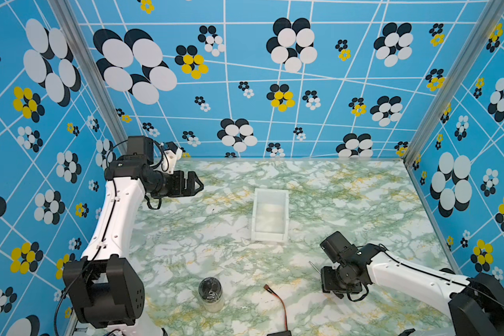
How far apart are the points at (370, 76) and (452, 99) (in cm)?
29.4
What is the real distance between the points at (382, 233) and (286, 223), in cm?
34.3
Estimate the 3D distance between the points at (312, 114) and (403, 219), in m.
0.504
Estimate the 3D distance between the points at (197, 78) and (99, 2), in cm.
33.5
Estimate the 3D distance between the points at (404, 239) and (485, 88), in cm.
51.7
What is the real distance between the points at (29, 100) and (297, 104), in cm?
80.9
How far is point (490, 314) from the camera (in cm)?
47.4
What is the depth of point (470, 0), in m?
0.806
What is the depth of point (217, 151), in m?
1.238
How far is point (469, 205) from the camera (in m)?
0.922
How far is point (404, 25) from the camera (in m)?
0.855
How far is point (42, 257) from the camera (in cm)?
76.3
